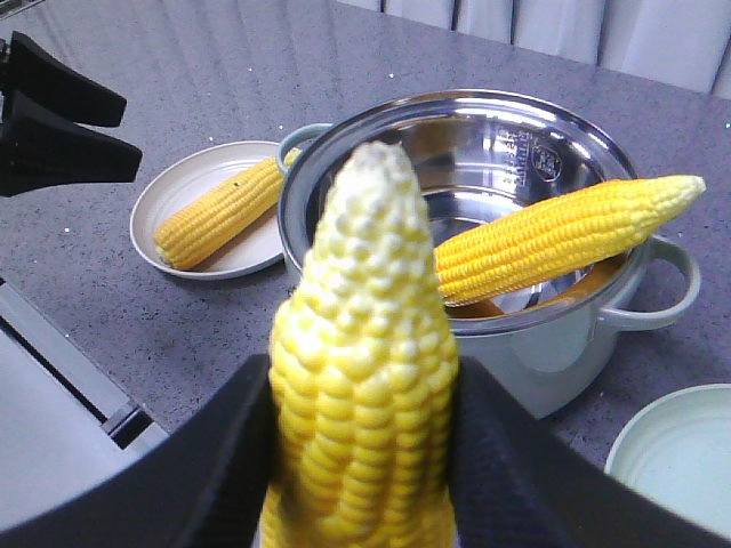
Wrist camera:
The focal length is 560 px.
Tell me the distance from the camera to the surface at (x=22, y=89). Report lengths in mm. No need to be exact. Number only. -> 348
Tell me the distance from the camera to the surface at (x=634, y=199). Report lengths in mm. No need to be exact. Number only. -> 297
Tell me the distance from the camera to the surface at (x=363, y=206). Report lengths in mm. No need to be exact. Number only. -> 93
Tell me the distance from the camera to the surface at (x=299, y=188). Report lengths in mm. No need to be exact. Number only. -> 400
Tell me the distance from the camera to the surface at (x=1, y=85). Report lengths in mm. No need to be exact. Number only. -> 332
Tell me the distance from the camera to the surface at (x=668, y=401). Report lengths in mm. No need to be exact. Number only. -> 374
Any idea how far the surface at (x=363, y=206) is from the surface at (x=299, y=188), in mm? No need to be exact. Number only. -> 313
Estimate the camera's range to the surface at (x=342, y=512). Report lengths in mm. No need to be exact. Number only. -> 105
